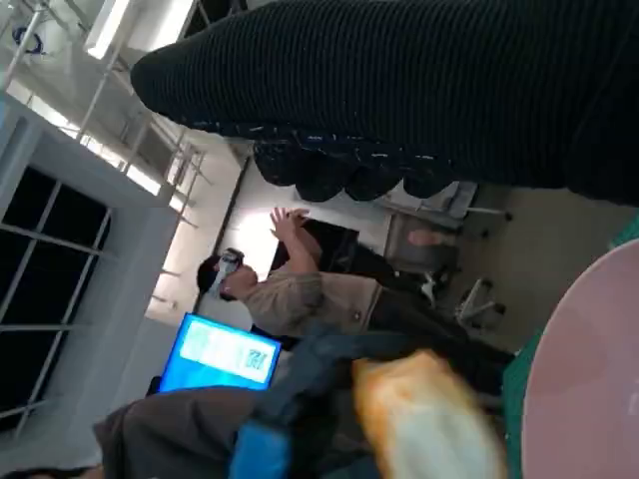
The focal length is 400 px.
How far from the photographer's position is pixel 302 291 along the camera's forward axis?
4.696 ft

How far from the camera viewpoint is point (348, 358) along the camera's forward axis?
9.39 inches

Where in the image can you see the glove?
(419,90)

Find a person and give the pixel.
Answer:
[271,284]

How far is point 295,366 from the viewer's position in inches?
9.93

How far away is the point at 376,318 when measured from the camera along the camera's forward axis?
143.5 cm

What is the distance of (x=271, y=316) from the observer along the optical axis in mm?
1466

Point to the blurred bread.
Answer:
(424,420)
